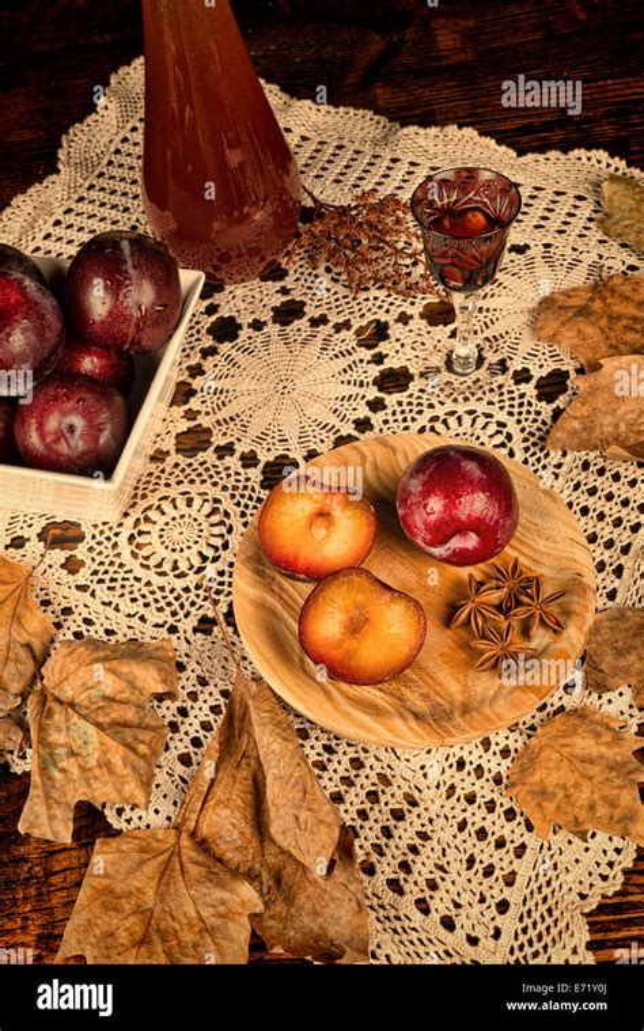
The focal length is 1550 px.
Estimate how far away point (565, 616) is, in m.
0.70
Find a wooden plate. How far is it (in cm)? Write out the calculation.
Position in the image: (439, 591)
Edge pixels: (249, 651), (594, 580)
Size in the image = sqrt((594 - 249)**2 + (651 - 580)**2) = 352 px
Actual size ~ 15.8 cm
Depth = focal length * actual size / size in the image = 1550 * 15.8 / 352 = 69.6 cm
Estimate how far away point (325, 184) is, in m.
0.92
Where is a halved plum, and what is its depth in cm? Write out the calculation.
Position in the image: (315, 529)
Edge pixels: (258, 525), (375, 533)
Size in the image = sqrt((375 - 258)**2 + (533 - 525)**2) = 117 px
Actual size ~ 5.3 cm
Depth = focal length * actual size / size in the image = 1550 * 5.3 / 117 = 70.2 cm
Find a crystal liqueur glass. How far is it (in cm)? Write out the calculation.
Position in the image: (466, 241)
Edge pixels: (461, 374), (466, 167)
Size in the image = sqrt((466 - 461)**2 + (374 - 167)**2) = 207 px
Actual size ~ 10.7 cm
Depth = focal length * actual size / size in the image = 1550 * 10.7 / 207 = 80.1 cm
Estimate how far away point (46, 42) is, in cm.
108.2
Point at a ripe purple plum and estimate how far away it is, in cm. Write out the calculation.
Position in the image: (458, 504)
Edge pixels: (409, 465), (506, 544)
Size in the image = sqrt((506 - 409)**2 + (544 - 465)**2) = 125 px
Actual size ~ 5.7 cm
Depth = focal length * actual size / size in the image = 1550 * 5.7 / 125 = 70.7 cm
